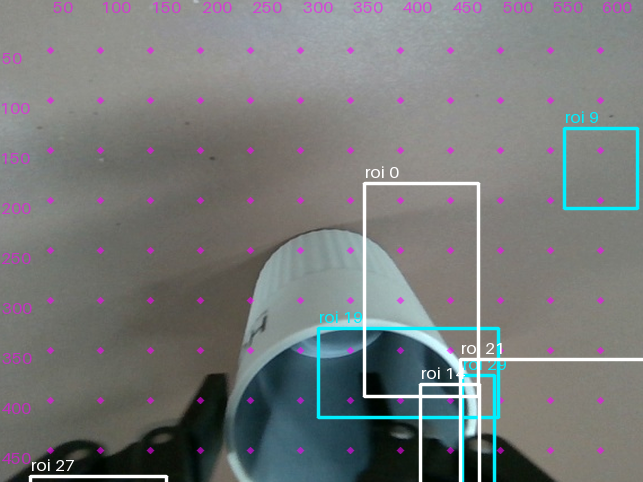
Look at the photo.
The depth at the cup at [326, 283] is 15.5 centimeters.
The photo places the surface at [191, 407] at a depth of 13.4 centimeters.
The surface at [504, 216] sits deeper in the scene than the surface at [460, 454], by 11.4 centimeters.
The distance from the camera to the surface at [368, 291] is 15.0 centimeters.
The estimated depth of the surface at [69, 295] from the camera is 22.2 centimeters.
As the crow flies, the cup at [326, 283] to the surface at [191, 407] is 5.9 centimeters.
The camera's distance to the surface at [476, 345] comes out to 24.7 centimeters.
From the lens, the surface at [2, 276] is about 21.6 centimeters away.
